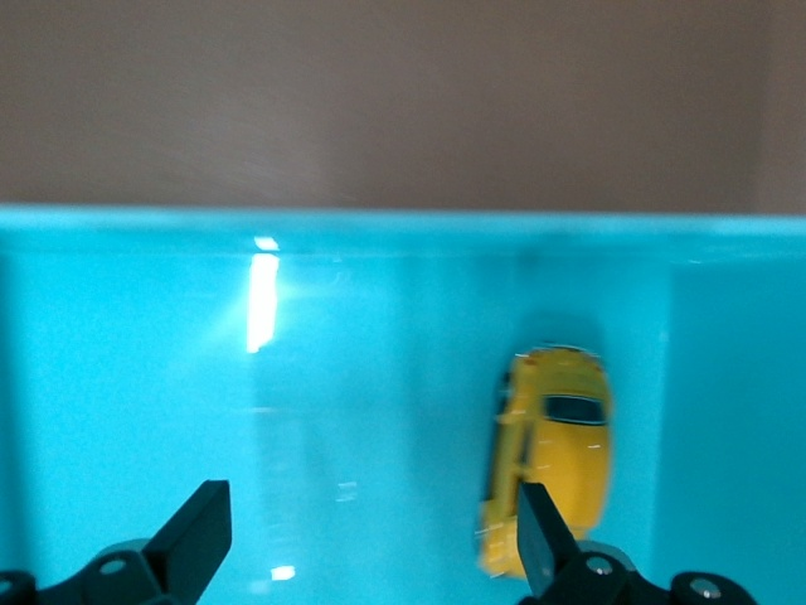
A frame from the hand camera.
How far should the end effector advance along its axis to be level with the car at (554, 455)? Approx. 2.6 centimetres.
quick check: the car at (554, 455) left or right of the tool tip Right.
